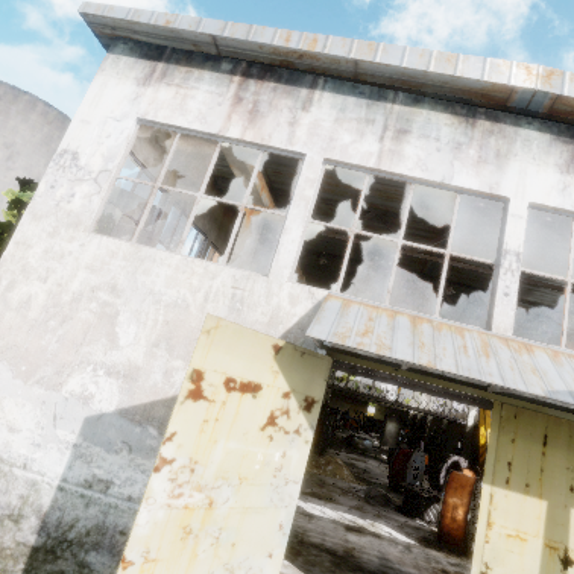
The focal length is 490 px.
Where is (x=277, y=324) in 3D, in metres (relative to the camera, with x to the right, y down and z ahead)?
(-0.13, 0.60, 8.91)

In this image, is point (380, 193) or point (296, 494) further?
point (380, 193)

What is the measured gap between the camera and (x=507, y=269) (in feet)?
28.0

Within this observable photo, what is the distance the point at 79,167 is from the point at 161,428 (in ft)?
17.7

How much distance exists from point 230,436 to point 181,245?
400cm

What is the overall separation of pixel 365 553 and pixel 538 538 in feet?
19.7

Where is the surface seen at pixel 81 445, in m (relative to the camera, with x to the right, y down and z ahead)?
(-3.32, 2.51, 8.94)

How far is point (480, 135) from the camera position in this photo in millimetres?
9154

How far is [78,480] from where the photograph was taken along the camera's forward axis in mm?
8821

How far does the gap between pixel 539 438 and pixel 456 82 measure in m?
6.69

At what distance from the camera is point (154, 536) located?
6.46 metres

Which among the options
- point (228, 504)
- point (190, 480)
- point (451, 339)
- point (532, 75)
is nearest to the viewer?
point (190, 480)

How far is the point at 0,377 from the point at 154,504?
4.61m

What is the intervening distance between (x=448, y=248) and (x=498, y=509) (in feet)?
14.2

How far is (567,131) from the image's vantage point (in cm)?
893

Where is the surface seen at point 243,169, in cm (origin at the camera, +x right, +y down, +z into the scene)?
(-103, -294, 1182)

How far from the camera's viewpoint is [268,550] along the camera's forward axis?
25.7 feet

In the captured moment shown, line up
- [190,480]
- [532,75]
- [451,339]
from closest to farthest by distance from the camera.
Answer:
[190,480], [451,339], [532,75]

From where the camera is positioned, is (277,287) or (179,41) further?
(179,41)

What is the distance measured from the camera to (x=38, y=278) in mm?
9720

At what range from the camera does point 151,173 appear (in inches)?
535

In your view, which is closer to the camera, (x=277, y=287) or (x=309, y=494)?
(x=277, y=287)

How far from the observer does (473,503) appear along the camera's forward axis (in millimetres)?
14835
